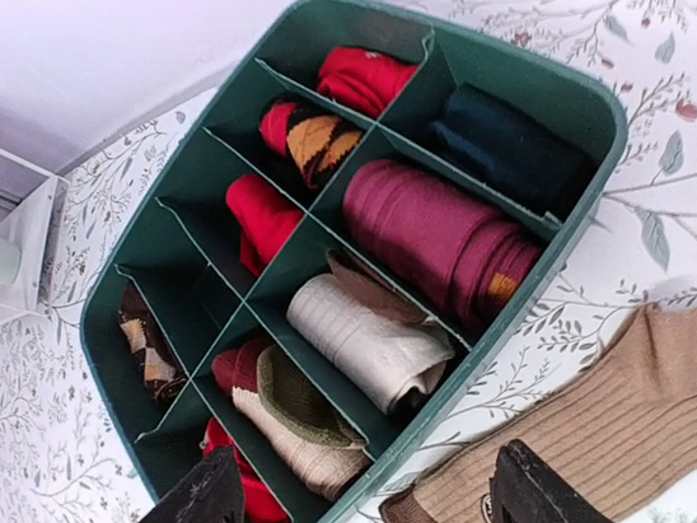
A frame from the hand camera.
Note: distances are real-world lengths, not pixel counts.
The estimated distance from point column 57, row 239 to point column 447, row 264 is 57.4cm.
When point column 57, row 239 and point column 522, row 261 are compared by distance to the camera, the closer is point column 522, row 261.
The camera's distance to point column 85, row 219 comes out to 49.3cm.
